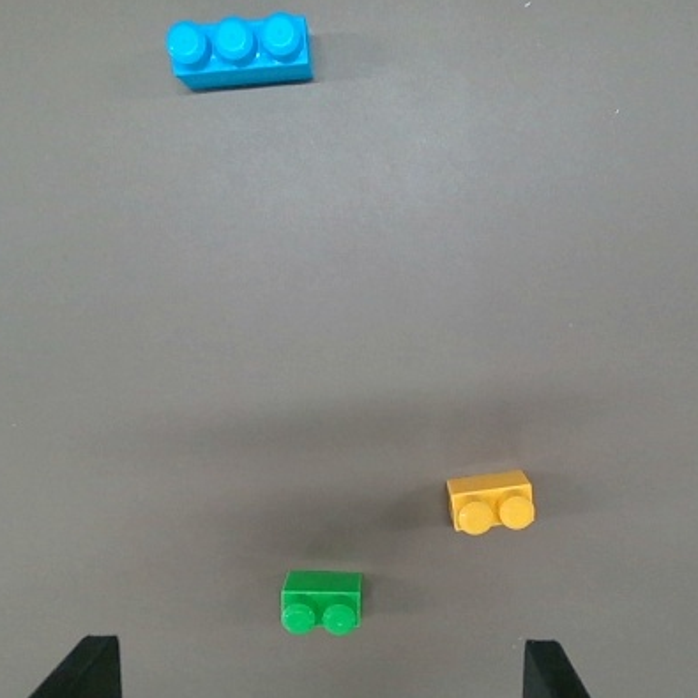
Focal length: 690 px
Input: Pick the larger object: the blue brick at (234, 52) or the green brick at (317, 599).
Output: The blue brick
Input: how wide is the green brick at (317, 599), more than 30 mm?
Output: Yes
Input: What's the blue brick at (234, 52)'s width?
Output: About 47 mm
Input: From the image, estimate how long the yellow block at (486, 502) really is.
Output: About 61 mm
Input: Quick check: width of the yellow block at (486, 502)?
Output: About 42 mm
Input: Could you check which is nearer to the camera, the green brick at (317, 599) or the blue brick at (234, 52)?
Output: The blue brick
